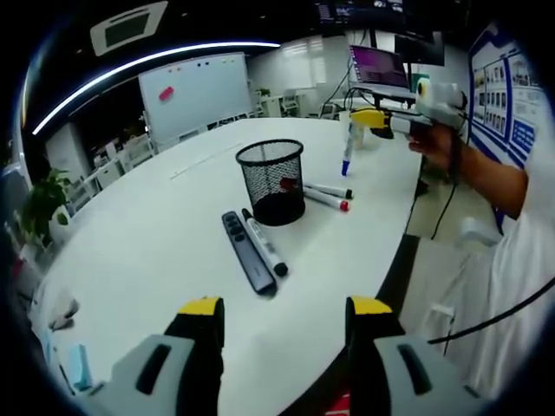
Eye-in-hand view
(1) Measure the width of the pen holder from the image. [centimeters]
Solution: approximately 7.3 centimeters
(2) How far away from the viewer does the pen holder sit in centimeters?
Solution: approximately 19.6 centimeters
